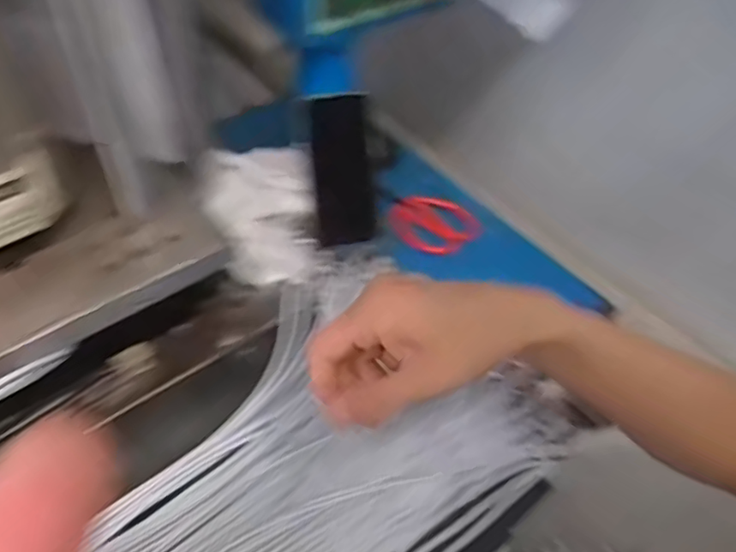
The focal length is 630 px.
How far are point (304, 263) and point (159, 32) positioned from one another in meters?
0.241

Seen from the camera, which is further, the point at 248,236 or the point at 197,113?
the point at 248,236

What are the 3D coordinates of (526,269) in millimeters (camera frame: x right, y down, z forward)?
(161, -7, 640)

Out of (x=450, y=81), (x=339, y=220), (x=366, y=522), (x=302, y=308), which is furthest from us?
(x=450, y=81)

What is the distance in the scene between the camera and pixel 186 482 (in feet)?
1.561

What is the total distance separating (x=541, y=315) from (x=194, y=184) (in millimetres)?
332

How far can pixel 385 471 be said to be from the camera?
0.468 meters

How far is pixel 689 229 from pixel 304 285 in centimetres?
71.3

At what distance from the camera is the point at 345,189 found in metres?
0.621

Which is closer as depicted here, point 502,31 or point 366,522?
point 366,522

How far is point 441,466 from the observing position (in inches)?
18.86

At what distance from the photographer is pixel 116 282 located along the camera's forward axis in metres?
0.459

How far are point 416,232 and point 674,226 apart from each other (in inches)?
24.76

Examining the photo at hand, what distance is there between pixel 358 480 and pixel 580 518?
0.754m

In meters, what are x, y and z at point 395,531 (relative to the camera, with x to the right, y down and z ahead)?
(0.020, 0.185, 0.456)

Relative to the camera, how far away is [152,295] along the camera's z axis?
46.0cm

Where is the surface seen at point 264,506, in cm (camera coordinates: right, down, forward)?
(-7.4, 16.4, 44.8)

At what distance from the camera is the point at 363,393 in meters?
0.355

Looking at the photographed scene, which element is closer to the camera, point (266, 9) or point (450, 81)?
point (266, 9)

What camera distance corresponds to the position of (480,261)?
636mm

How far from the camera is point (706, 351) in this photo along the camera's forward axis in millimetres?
1005

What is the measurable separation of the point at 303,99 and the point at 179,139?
4.91 inches

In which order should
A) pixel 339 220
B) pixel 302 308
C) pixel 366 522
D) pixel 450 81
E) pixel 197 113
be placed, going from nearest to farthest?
pixel 366 522 → pixel 197 113 → pixel 302 308 → pixel 339 220 → pixel 450 81
